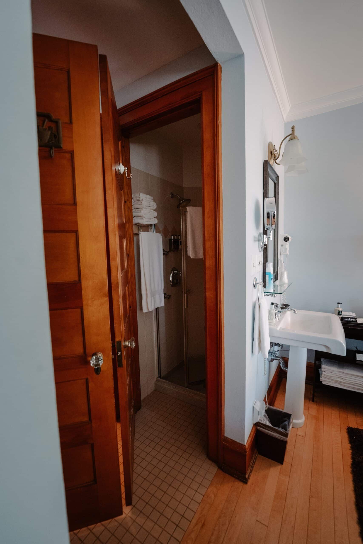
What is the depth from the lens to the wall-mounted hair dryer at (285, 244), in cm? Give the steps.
Opposite edges: (286, 234), (284, 254)
Actual size parallel to the image plane ≈ 20.5 cm
Apparent size = √((286 − 284)² + (254 − 234)²) = 20 px
Focal length ≈ 230 px
Depth = focal length × actual size / apparent size = 230 × 20.5 / 20 = 235.8 cm
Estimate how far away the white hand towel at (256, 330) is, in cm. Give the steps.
Opposite edges: (257, 298), (256, 355)
Actual size parallel to the image plane ≈ 35.9 cm
Apparent size = √((257 − 256)² + (355 − 298)²) = 57 px
Depth = focal length × actual size / apparent size = 230 × 35.9 / 57 = 144.9 cm
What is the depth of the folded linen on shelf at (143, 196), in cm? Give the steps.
Opposite edges: (131, 197), (152, 196)
Actual size parallel to the image plane ≈ 17.2 cm
Apparent size = √((152 − 131)² + (197 − 196)²) = 21 px
Depth = focal length × actual size / apparent size = 230 × 17.2 / 21 = 188.4 cm
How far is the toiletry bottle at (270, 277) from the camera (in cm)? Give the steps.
Opposite edges: (269, 262), (269, 292)
Actual size parallel to the image plane ≈ 22.7 cm
Apparent size = 292 − 262 = 30 px
Depth = focal length × actual size / apparent size = 230 × 22.7 / 30 = 174.0 cm
